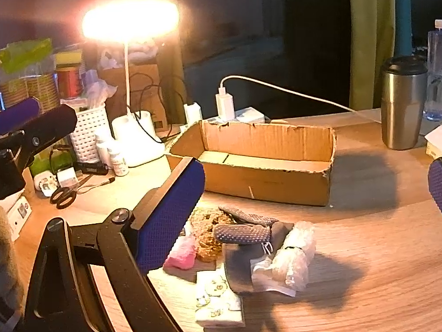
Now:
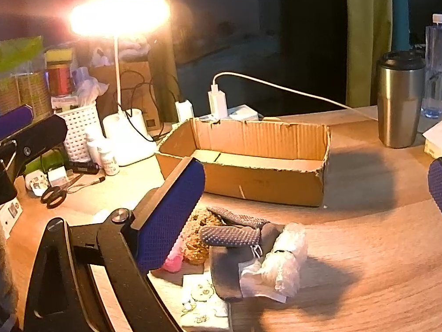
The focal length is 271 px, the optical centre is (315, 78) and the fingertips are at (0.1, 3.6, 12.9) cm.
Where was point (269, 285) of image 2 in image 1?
[279, 280]
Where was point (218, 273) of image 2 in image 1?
[231, 269]
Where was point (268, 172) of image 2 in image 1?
[277, 173]
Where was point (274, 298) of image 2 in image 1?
[284, 292]
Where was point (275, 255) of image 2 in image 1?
[285, 252]
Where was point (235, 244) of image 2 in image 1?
[247, 241]
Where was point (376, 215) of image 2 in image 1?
[380, 214]
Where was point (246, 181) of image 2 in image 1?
[255, 182]
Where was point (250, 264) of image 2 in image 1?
[261, 260]
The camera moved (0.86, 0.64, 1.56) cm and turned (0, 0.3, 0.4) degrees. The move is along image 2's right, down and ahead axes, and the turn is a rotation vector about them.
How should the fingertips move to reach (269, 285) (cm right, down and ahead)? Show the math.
Same point in image 1: (279, 280)
Lens distortion: too large to triangulate
Depth ~ 20.1 cm
Right of the camera ~ -4.4 cm
Down from the camera ~ 19.7 cm
Offset = (right, down, depth) - fingertips = (-4.4, 19.7, 20.1) - (0.1, 3.6, 12.9) = (-4.5, 16.1, 7.2) cm
Is that point where the fingertips would close? no
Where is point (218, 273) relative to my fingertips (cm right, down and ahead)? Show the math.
Same point in image 1: (231, 269)
Lens distortion: too large to triangulate
Depth ~ 19.8 cm
Right of the camera ~ -9.3 cm
Down from the camera ~ 18.6 cm
Offset = (right, down, depth) - fingertips = (-9.3, 18.6, 19.8) - (0.1, 3.6, 12.9) = (-9.4, 15.0, 6.9) cm
Is that point where the fingertips would close? no
